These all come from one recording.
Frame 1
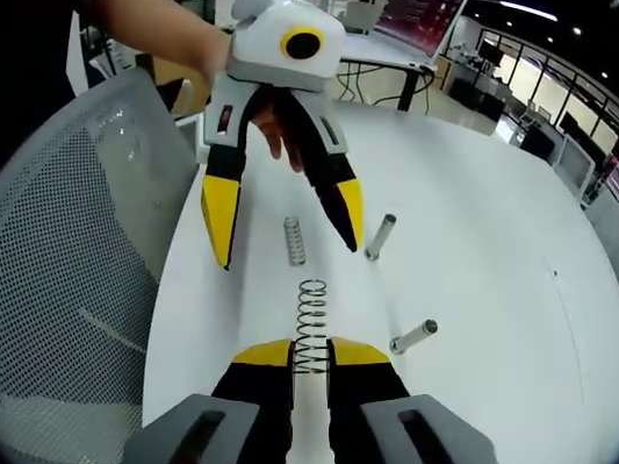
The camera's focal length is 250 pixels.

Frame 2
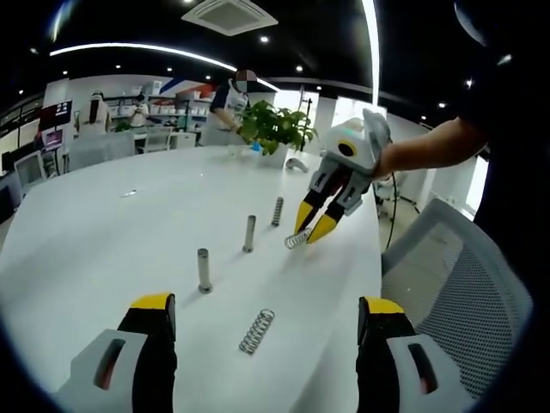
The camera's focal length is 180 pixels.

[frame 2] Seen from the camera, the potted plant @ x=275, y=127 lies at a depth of 0.798 m.
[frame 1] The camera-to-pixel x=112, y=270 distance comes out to 0.171 m.
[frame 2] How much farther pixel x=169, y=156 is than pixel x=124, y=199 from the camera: 0.503 m.
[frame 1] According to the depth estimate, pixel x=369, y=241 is 0.264 m from the camera.
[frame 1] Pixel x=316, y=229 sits 0.266 m from the camera.
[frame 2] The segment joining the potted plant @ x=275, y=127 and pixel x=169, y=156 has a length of 0.580 m.
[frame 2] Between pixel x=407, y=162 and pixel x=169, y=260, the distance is 0.413 m.
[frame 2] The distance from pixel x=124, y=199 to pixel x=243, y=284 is 0.373 m.
